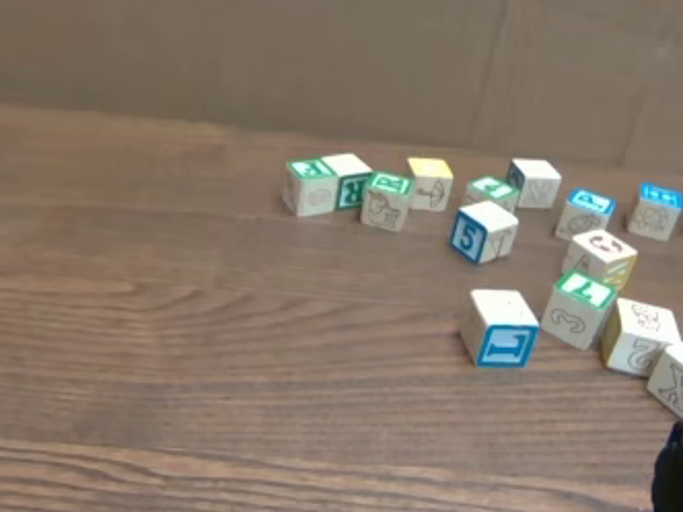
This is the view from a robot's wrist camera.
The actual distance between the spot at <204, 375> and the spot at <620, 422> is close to 8 inches.
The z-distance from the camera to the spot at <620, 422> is 14 inches.
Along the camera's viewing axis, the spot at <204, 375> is 13 inches out.
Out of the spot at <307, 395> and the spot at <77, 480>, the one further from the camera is the spot at <307, 395>.
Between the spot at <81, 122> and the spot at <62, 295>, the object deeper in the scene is the spot at <81, 122>.
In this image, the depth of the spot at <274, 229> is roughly 18 inches.
